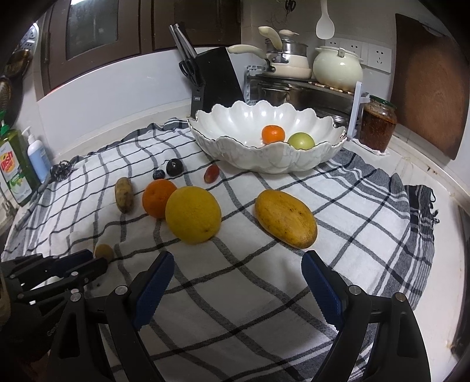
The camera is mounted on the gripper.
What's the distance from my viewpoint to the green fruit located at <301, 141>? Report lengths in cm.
Approximately 26.8 cm.
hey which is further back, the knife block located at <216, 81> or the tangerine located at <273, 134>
The knife block is deeper.
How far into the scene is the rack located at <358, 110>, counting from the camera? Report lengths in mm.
Close to 343 mm.
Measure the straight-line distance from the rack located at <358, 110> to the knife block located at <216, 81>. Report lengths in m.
My estimate is 0.398 m.
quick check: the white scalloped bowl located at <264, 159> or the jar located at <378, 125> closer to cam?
The white scalloped bowl is the nearer one.
